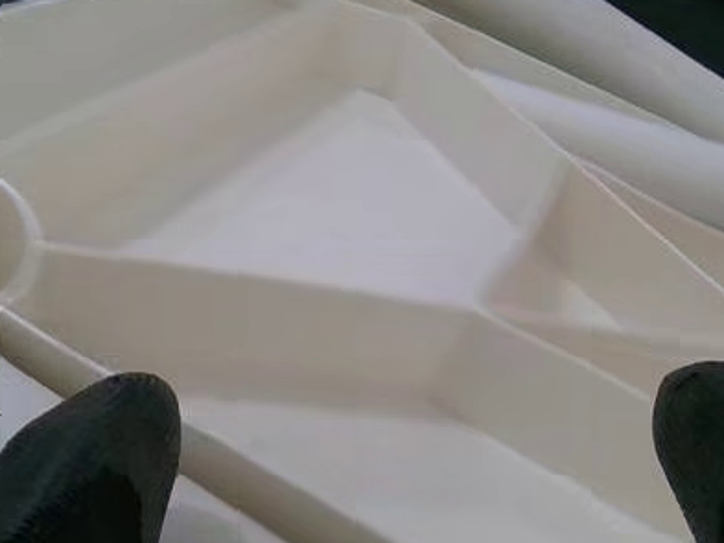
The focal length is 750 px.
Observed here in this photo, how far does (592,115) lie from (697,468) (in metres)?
0.20

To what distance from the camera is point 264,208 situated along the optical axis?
21.9 centimetres

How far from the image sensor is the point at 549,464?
170mm

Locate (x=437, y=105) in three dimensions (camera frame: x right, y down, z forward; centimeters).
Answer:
(2.8, -5.9, 27.4)

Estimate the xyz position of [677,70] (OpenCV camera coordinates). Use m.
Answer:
(0.123, -0.078, 0.297)

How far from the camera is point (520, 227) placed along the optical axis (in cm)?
23.7

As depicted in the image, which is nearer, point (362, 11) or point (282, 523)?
point (282, 523)

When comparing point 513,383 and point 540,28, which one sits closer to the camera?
point 513,383

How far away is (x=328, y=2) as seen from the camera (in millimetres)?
309

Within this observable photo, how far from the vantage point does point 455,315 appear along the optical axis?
0.18 meters

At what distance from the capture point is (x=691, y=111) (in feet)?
0.96

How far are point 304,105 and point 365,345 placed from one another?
125 millimetres

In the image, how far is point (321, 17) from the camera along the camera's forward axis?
1.009 ft

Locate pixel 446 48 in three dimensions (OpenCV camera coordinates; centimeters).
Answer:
(3.2, -8.2, 28.0)

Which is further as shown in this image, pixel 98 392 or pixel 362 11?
pixel 362 11

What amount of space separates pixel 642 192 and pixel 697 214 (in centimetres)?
2.1

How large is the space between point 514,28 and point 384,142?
0.09 meters

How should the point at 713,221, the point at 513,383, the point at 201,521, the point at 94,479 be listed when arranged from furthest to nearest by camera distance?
the point at 713,221, the point at 513,383, the point at 201,521, the point at 94,479

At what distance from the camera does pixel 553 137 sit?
0.27 metres

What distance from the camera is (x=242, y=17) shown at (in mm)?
290

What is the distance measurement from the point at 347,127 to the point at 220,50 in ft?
0.18

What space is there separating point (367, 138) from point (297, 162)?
0.112ft

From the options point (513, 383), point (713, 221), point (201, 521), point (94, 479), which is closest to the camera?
point (94, 479)
